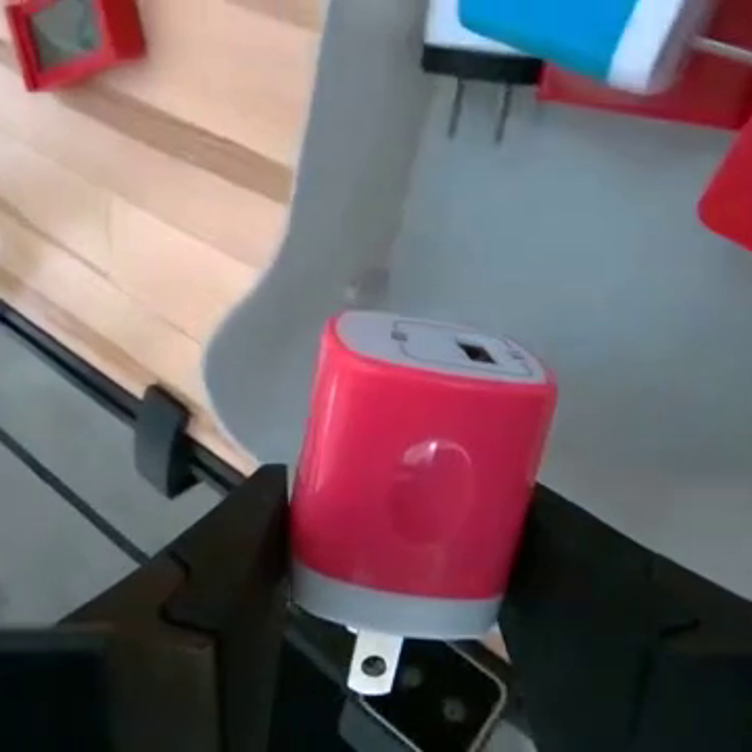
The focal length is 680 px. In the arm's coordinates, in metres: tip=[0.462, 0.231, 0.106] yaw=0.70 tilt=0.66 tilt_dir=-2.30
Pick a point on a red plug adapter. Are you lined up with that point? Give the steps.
Red plug adapter: at (416, 475)
Where the gripper would land if it went straight down: (604, 314)
Error right in the picture ≈ 0.015 m, ignoring height (the point only appears left of the landing spot because of the viewpoint)
Error up in the picture ≈ 0.019 m, ignoring height (the point only appears below the landing spot because of the viewpoint)
Picture right, in the arm's axes = (cos(yaw), sin(yaw)) = (cos(0.70), sin(0.70)) = (0.765, 0.644)
Picture up, in the arm's axes = (-sin(yaw), cos(yaw)) = (-0.644, 0.765)
Move = error right × picture right + error up × picture up = 0.015 × (0.765, 0.644) + 0.019 × (-0.644, 0.765) = (-0.001, 0.024) m
Target = tip + move = (0.462, 0.231) + (-0.001, 0.024) = (0.461, 0.255) m
Length of the move = √((-0.001)² + 0.024²) = 0.024 m
Lined up (within 0.02 m)? 0.024 ≥ 0.02, so no
